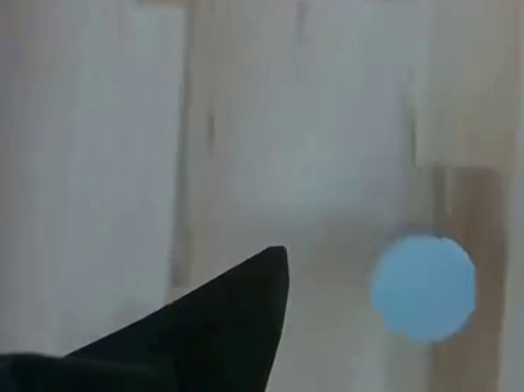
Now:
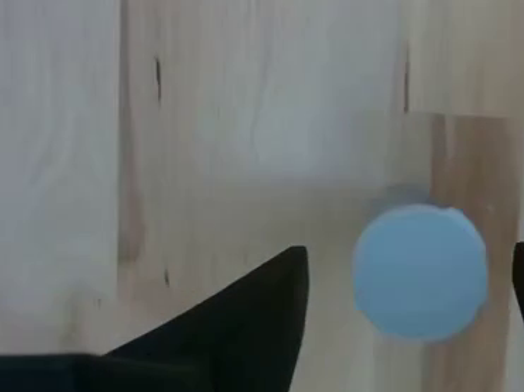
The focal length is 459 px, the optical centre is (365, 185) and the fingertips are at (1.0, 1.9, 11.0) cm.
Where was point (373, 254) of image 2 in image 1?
[385, 273]
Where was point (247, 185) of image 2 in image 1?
[279, 217]
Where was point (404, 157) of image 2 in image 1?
[410, 200]
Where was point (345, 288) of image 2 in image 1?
[360, 304]
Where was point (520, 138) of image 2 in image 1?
[506, 185]
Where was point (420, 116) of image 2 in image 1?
[424, 167]
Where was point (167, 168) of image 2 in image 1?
[213, 203]
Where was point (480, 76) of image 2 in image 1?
[473, 135]
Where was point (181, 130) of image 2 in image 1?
[227, 173]
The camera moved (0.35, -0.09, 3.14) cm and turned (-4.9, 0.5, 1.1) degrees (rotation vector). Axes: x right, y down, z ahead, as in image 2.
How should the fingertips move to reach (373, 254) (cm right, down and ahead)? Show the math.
In image 1: (385, 273)
Lens distortion: small, but the shift is too small to rely on once the turn is undone
Depth by eye ≈ 8.8 cm
Right of the camera = (x − centre x) × depth / focal length = (373 − 365) × 8.8 / 459 = 0.2 cm
Down from the camera = (y − centre y) × depth / focal length = (254 − 185) × 8.8 / 459 = 1.3 cm
Offset = (right, down, depth) − fingertips = (0.2, 1.3, 8.8) − (1.0, 1.9, 11.0) = (-0.8, -0.6, -2.2) cm
Would the fingertips close on that exact spot? maybe
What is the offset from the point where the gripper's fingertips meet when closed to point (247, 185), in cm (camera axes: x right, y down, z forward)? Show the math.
In image 1: (279, 217)
Lens distortion: small
Without the rotation = (279, 217) rotated by (4.9, -0.5, -1.1) degrees = (275, 179)
Shift in x = 275 − 247 = 28 px
Pixels from centre = 275 − 365 = -90 px
Depth = (focal length × move right − pixels from centre × move ahead) / shift = (459 × 0.35 − (-90) × 3.14) / 28 = (160.65 − (-282.6)) / 28 = 443.25 / 28 = 15.8 cm
Right of the camera = (x − centre x) × depth / focal length = (247 − 365) × 15.8 / 459 = -4.1 cm
Down from the camera = (y − centre y) × depth / focal length = (185 − 185) × 15.8 / 459 = 0.0 cm
Offset = (right, down, depth) − fingertips = (-4.1, 0.0, 15.8) − (1.0, 1.9, 11.0) = (-5.1, -1.9, 4.8) cm
Would the fingertips close on that exact spot? no
